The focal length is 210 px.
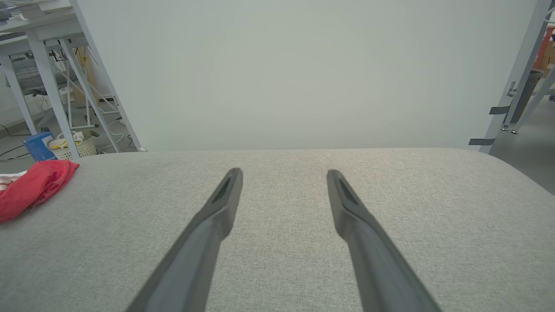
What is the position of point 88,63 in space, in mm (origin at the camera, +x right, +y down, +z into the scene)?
(-2073, -1003, 2269)

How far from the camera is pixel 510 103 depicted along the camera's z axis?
0.528 metres

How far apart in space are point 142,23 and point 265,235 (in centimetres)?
69.2

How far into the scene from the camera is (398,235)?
252 millimetres

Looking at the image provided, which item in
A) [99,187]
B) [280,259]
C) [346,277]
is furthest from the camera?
[99,187]

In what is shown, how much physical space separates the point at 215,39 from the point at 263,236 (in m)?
0.547

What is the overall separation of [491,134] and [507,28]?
0.879 feet

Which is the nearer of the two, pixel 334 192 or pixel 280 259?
pixel 334 192

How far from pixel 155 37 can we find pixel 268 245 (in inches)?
26.48

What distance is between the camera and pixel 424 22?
1.546 ft

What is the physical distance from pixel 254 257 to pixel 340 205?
0.638ft

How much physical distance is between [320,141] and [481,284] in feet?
1.673

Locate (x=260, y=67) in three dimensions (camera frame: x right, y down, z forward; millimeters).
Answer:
(-44, -243, 597)

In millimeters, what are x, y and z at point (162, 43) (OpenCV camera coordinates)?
(-336, -326, 620)

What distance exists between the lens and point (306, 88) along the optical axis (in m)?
0.599

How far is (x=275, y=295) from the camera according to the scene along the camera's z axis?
0.208m

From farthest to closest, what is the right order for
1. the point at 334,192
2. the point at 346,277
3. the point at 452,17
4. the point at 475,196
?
the point at 452,17 → the point at 475,196 → the point at 346,277 → the point at 334,192

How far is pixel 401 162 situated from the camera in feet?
1.289

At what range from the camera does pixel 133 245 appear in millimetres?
275

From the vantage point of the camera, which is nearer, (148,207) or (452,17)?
(148,207)

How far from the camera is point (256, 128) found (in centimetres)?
69.8

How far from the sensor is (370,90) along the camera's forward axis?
56.8 centimetres

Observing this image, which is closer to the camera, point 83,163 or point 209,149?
point 83,163
